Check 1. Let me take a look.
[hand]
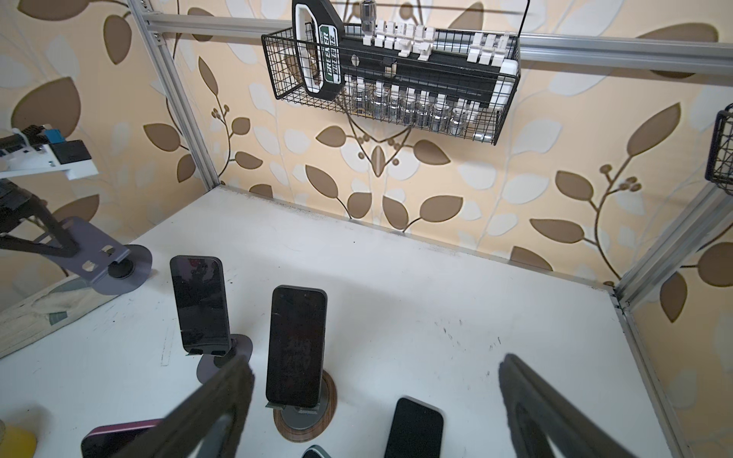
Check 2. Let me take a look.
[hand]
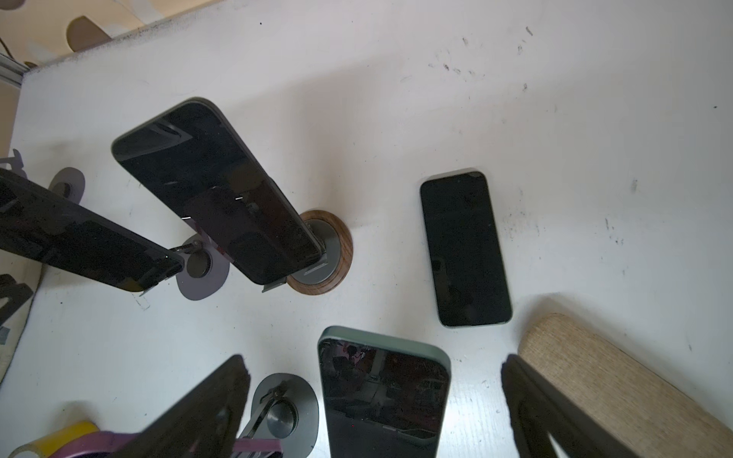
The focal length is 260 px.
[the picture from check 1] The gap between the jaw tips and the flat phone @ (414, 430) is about 353 mm.
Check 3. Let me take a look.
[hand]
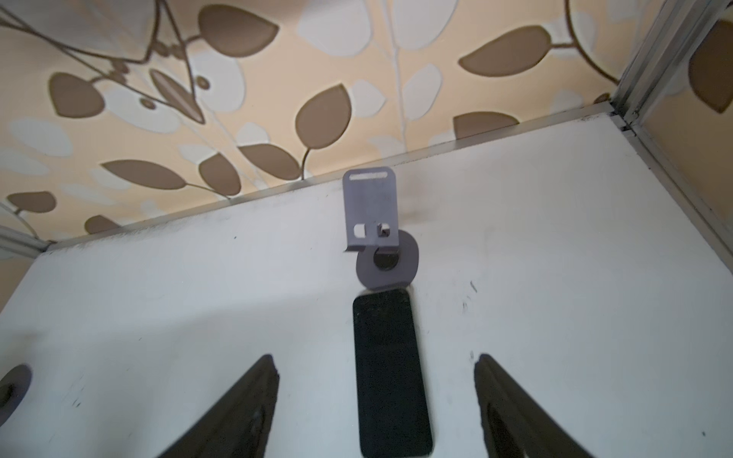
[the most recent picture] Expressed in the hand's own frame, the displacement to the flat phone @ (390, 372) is 18 mm to the right, 162 mm down and 110 mm forward.
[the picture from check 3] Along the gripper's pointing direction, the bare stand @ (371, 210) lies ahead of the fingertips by 188 mm.
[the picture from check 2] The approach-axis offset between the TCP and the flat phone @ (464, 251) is 160 mm.
